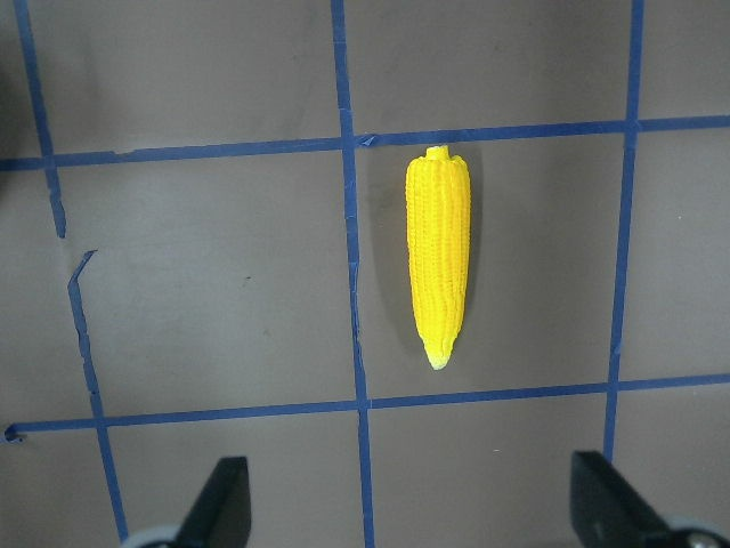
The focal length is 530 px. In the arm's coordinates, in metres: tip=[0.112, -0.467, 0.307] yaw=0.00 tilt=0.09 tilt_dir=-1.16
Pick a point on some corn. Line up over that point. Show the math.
Corn: pixel (437, 177)
Going straight down, the gripper lands at: (370, 276)
Error right in the picture ≈ 0.051 m
Error up in the picture ≈ 0.084 m
Picture right, in the arm's axes = (cos(yaw), sin(yaw)) = (cos(0.00), sin(0.00)) = (1.000, 0.000)
Picture up, in the arm's axes = (-sin(yaw), cos(yaw)) = (0.000, 1.000)
Move = error right × picture right + error up × picture up = 0.051 × (1.000, 0.000) + 0.084 × (0.000, 1.000) = (0.051, 0.084) m
New position = tip + move = (0.112, -0.467) + (0.051, 0.084) = (0.163, -0.383) m
Distance to move = √(0.051² + 0.084²) = 0.098 m
Already lined up (within 0.02 m)? 0.098 ≥ 0.02, so no
